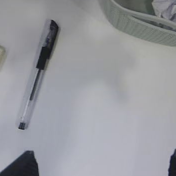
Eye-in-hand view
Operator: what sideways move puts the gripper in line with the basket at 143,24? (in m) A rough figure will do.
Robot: Right: 0.05 metres
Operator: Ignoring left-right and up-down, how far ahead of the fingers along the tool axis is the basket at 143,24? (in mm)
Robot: Approx. 179 millimetres
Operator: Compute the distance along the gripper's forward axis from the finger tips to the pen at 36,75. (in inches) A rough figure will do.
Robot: Approx. 9 inches
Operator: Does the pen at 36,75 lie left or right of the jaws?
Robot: Left
